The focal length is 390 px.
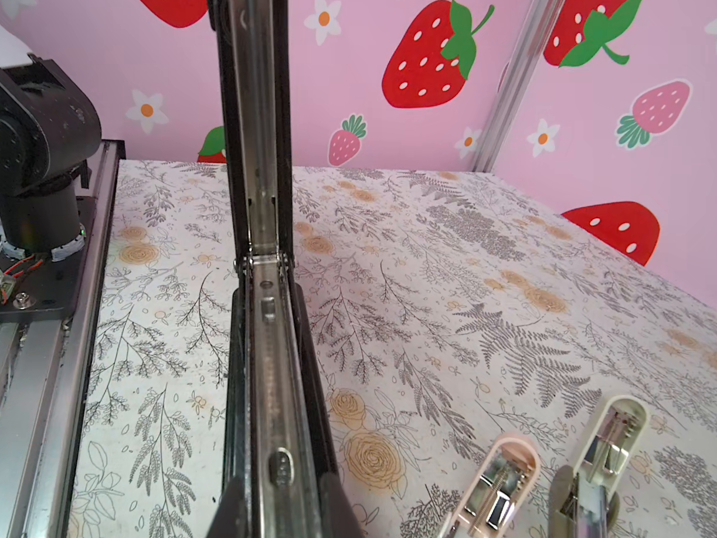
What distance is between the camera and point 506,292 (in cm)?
49.1

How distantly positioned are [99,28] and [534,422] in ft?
2.23

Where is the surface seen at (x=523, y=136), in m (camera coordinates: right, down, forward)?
(0.311, -0.242, 0.854)

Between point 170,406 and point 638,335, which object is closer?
point 170,406

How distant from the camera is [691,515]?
1.008 ft

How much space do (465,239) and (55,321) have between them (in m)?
0.50

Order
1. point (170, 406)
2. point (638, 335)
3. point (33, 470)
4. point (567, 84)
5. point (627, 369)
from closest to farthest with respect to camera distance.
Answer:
1. point (33, 470)
2. point (170, 406)
3. point (627, 369)
4. point (638, 335)
5. point (567, 84)

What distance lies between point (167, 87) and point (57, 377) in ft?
1.59

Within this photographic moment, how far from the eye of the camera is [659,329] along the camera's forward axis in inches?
19.97

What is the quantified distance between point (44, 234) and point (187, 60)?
38.2 centimetres

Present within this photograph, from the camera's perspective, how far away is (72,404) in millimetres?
230

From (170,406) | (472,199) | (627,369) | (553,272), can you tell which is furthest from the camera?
(472,199)

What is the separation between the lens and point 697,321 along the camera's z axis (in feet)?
1.78

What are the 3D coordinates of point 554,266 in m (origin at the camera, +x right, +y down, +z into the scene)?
(0.249, -0.002, 0.579)

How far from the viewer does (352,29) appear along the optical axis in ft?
2.17

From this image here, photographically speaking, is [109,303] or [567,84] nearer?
[109,303]

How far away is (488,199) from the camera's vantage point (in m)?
0.74

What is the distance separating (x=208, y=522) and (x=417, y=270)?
33.9 centimetres

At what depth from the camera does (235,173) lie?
141mm

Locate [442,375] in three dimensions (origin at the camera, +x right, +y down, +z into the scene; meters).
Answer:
(0.067, 0.084, 0.350)

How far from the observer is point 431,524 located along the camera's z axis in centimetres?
24.4

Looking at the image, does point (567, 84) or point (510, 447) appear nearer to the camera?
point (510, 447)

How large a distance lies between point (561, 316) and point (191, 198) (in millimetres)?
460
